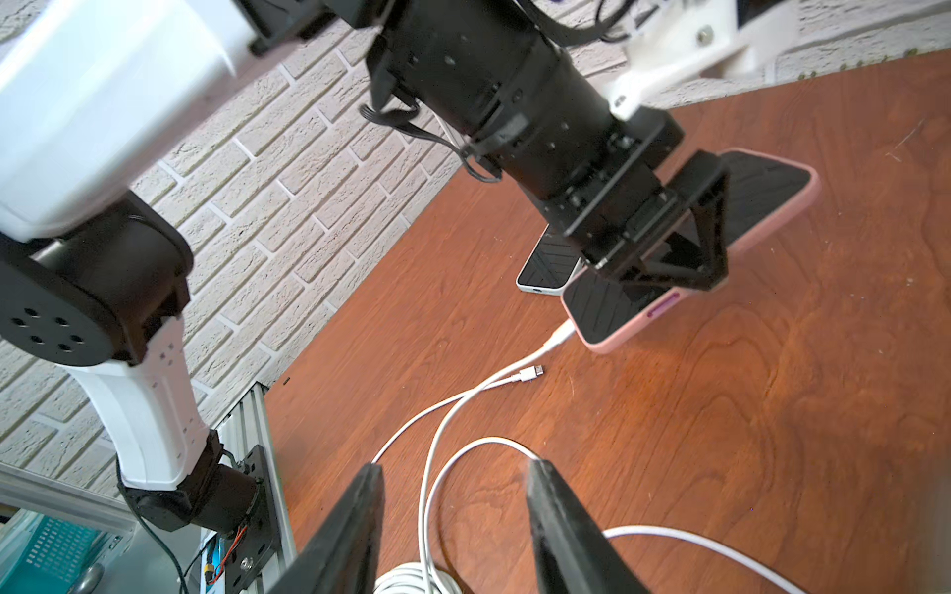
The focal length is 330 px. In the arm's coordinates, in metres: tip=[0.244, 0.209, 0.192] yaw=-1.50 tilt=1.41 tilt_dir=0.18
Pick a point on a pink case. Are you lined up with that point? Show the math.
Pink case: pixel (804, 199)
Going straight down, the gripper lands: below the picture
Gap right in the picture ≈ 0.173 m
Gap up in the picture ≈ 0.135 m
Picture right, in the arm's axes = (cos(yaw), sin(yaw)) = (cos(-1.50), sin(-1.50)) = (0.071, -0.997)
Picture up, in the arm's axes = (-sin(yaw), cos(yaw)) = (0.997, 0.071)
Move = gap right * picture right + gap up * picture up = 0.173 * (0.071, -0.997) + 0.135 * (0.997, 0.071) = (0.147, -0.163) m
New position = tip + move = (0.244, 0.209) + (0.147, -0.163) = (0.391, 0.046) m
Length of the move = sqrt(0.147^2 + (-0.163)^2) = 0.219 m
Lined up (within 0.02 m)? 0.219 >= 0.02, so no
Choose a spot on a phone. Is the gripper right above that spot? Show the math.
Phone: pixel (774, 186)
Going straight down, the gripper lands: below the picture
Gap right in the picture ≈ 0.169 m
Gap up in the picture ≈ 0.150 m
Picture right, in the arm's axes = (cos(yaw), sin(yaw)) = (cos(-1.50), sin(-1.50)) = (0.071, -0.997)
Picture up, in the arm's axes = (-sin(yaw), cos(yaw)) = (0.997, 0.071)
Move = gap right * picture right + gap up * picture up = 0.169 * (0.071, -0.997) + 0.150 * (0.997, 0.071) = (0.162, -0.158) m
New position = tip + move = (0.244, 0.209) + (0.162, -0.158) = (0.406, 0.051) m
Length of the move = sqrt(0.162^2 + (-0.158)^2) = 0.226 m
Lined up (within 0.02 m)? 0.226 >= 0.02, so no
